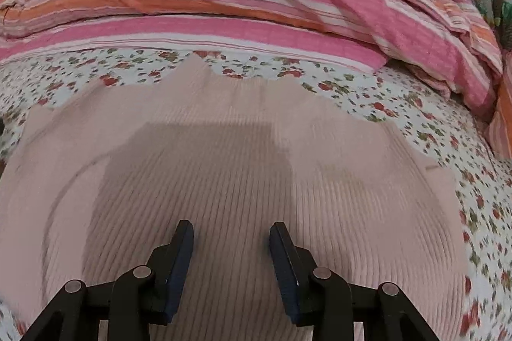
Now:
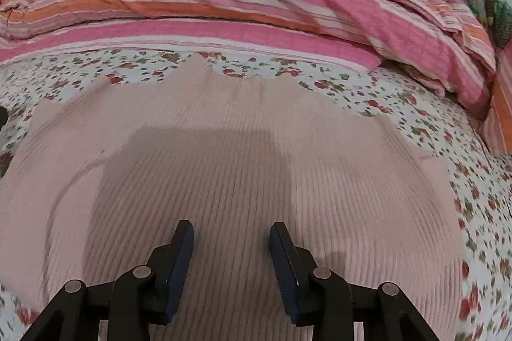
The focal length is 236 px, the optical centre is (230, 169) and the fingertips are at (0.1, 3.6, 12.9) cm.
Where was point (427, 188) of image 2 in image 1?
[432, 198]
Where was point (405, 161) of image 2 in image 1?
[410, 169]
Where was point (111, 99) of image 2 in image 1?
[107, 101]
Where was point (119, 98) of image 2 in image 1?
[115, 100]
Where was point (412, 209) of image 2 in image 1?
[415, 218]
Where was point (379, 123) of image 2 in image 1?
[385, 128]
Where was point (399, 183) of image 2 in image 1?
[403, 190]
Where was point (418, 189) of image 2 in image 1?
[422, 199]
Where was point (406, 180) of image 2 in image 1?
[411, 188]
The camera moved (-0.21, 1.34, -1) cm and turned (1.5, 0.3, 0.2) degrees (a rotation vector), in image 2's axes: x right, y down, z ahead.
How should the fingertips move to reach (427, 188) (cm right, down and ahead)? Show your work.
Same point in image 1: (432, 198)
Lens distortion: too large to triangulate
Depth ≈ 13.9 cm
Right of the camera ≈ 15.7 cm
Down from the camera ≈ 1.5 cm
From the fingertips = (right, down, depth) − fingertips = (15.7, 1.5, 13.9) − (0.1, 3.6, 12.9) = (15.6, -2.1, 1.0) cm
Between the fingers? no
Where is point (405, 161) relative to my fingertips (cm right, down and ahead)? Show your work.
Same point in image 1: (410, 169)
Lens distortion: too large to triangulate
Depth ≈ 16.1 cm
Right of the camera ≈ 14.9 cm
Down from the camera ≈ -0.6 cm
From the fingertips = (right, down, depth) − fingertips = (14.9, -0.6, 16.1) − (0.1, 3.6, 12.9) = (14.8, -4.2, 3.2) cm
Between the fingers? no
